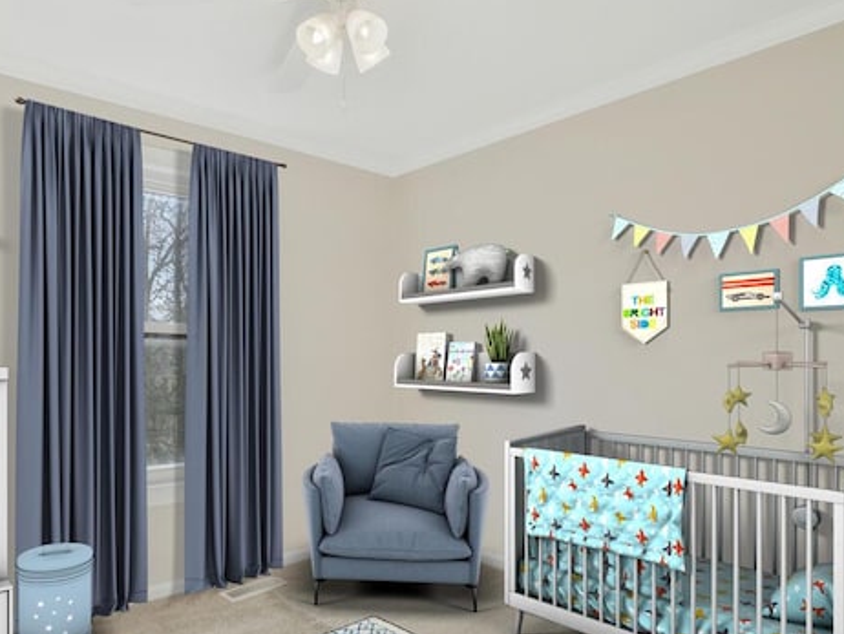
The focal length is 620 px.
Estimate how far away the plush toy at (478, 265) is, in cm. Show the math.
Edges: (444, 267), (511, 259)
Actual size: about 38.0 cm
Apparent size = sqrt((511 - 444)^2 + (267 - 259)^2) = 67 px
Distance = focal length * actual size / apparent size = 620 * 38.0 / 67 = 351.6 cm
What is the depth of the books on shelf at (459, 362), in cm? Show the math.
Edges: (461, 341), (461, 383)
Actual size: about 25.1 cm
Apparent size = 383 - 341 = 42 px
Distance = focal length * actual size / apparent size = 620 * 25.1 / 42 = 370.5 cm
